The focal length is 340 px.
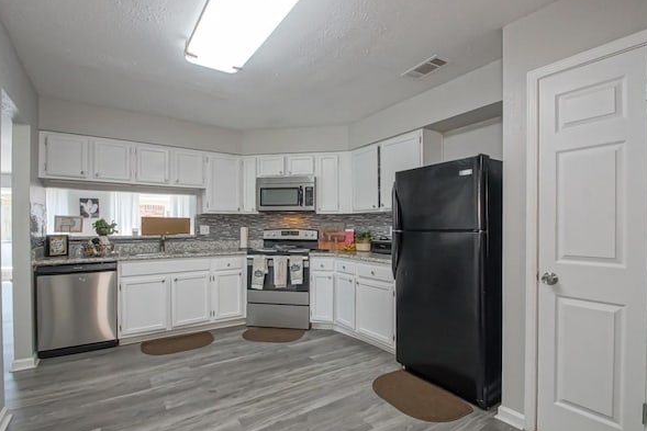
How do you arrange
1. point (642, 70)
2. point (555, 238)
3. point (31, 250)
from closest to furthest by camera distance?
point (642, 70)
point (555, 238)
point (31, 250)

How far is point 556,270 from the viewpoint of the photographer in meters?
1.91

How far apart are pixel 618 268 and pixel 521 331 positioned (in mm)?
651

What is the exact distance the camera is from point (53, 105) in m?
3.37

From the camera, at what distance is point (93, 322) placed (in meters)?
3.26

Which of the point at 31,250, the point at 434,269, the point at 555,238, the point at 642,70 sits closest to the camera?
the point at 642,70

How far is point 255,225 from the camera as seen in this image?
15.3ft

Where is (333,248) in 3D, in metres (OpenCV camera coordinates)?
(0.13, 0.43, 4.43)

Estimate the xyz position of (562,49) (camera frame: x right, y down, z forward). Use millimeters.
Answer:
(1331, -923, 1859)

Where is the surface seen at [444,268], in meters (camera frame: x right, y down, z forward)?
(0.86, 0.37, 2.39)

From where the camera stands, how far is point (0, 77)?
2.06 m

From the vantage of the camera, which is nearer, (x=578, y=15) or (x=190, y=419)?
(x=578, y=15)

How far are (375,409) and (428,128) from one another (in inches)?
97.4

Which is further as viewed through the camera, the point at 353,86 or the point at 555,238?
the point at 353,86

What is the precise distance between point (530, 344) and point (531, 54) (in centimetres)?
173

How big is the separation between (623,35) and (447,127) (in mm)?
1677

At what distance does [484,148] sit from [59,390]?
3945 mm

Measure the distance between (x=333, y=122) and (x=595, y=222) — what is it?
3009mm

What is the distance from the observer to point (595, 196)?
1.74 meters

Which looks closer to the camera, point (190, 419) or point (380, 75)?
point (190, 419)

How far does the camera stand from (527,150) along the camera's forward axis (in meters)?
2.01

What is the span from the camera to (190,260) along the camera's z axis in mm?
3759

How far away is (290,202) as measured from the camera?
14.0ft
